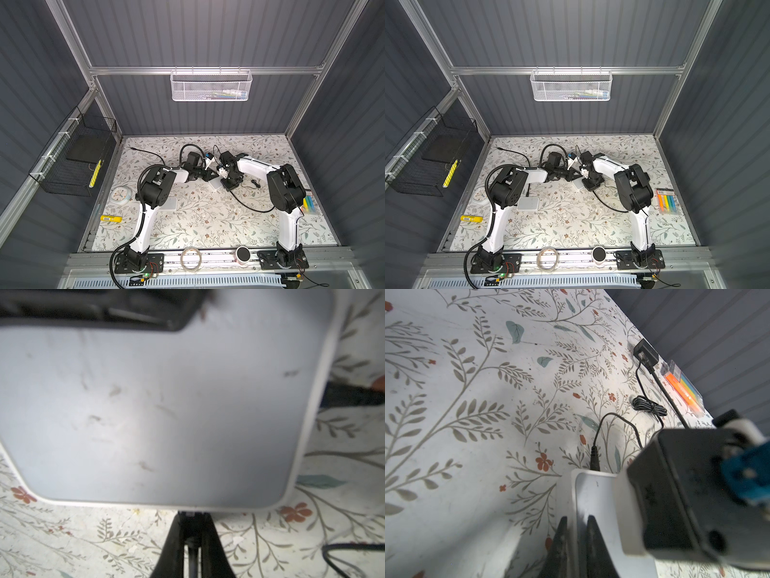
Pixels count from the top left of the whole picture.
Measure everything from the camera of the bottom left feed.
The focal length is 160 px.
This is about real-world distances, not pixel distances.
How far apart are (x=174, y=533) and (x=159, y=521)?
0.110ft

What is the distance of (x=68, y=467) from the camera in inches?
2.54

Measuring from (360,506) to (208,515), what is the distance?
0.080 meters

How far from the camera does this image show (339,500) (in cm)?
8.4

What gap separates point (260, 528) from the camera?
0.323 feet

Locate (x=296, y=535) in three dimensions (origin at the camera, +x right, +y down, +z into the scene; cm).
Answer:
(6.3, 5.8, 9.9)

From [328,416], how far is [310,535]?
0.073 metres

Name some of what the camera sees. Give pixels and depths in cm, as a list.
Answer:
- black plug (351, 394): 6.0 cm
- white switch (158, 414): 5.4 cm

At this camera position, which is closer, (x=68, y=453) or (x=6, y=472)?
(x=68, y=453)

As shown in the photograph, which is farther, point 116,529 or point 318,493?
point 116,529

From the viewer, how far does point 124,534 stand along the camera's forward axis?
0.366 feet

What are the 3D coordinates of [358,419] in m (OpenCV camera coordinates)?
(0.068, -0.005, 0.065)

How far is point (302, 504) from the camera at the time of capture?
0.288ft

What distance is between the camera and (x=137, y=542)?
0.375 feet

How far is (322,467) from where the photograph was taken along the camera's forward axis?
0.077 metres

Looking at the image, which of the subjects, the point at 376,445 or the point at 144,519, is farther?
the point at 144,519

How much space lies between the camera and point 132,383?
0.049 m

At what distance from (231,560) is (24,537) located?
0.154 m
